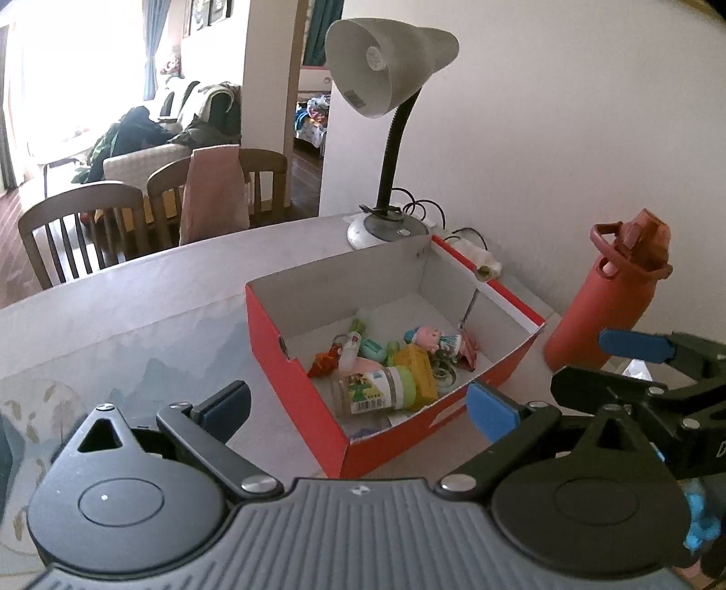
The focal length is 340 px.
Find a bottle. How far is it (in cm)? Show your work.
Position in the image: (389, 388)
Endpoints: (371, 372), (377, 410)
Size in the image = √((377 - 371)² + (410 - 372)²) = 38 px
Real size ≈ 3.7 cm
Depth = focal length × real size / size in the image = 340 × 3.7 / 38 = 33.1 cm
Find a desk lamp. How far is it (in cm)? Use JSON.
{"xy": [394, 46], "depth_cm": 28.2}
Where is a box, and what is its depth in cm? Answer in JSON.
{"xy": [409, 283], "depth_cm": 50.4}
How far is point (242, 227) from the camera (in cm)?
103.6
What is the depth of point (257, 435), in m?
0.321
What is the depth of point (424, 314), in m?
0.492
